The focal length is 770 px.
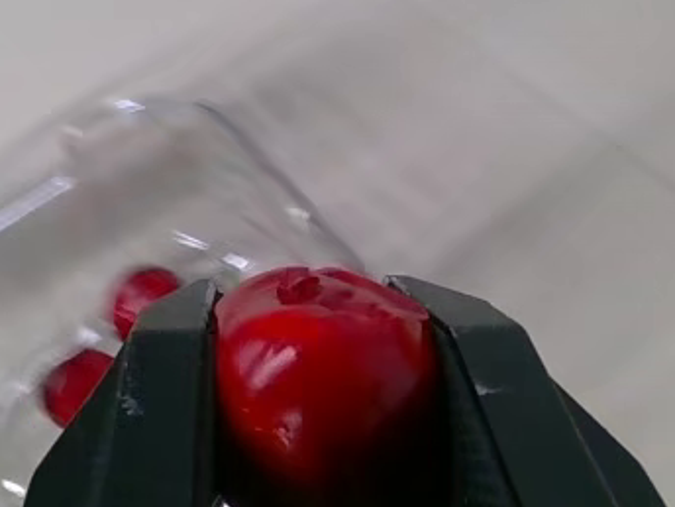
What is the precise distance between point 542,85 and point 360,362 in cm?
27.4

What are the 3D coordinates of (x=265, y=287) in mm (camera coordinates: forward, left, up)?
(85, 8, -4)

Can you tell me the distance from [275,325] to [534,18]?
0.999 ft

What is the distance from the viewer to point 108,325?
290 mm

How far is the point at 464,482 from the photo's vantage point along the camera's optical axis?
7.0cm

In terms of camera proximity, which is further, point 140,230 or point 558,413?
point 140,230

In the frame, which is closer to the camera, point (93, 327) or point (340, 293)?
point (340, 293)

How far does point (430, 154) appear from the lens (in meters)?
0.312

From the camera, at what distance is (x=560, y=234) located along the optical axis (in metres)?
0.281

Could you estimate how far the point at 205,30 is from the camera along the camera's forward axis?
37.9cm

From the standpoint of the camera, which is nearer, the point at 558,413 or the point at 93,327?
the point at 558,413

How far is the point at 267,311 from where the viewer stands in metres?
0.078

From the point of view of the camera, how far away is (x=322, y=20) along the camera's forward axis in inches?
14.52

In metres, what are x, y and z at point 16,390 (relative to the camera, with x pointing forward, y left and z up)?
(0.280, 0.123, -0.052)

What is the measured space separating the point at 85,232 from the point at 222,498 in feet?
0.845

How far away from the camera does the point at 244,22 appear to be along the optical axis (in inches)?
14.90

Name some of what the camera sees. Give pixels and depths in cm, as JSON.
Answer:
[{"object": "single red cherry", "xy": [318, 405], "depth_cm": 7.0}]
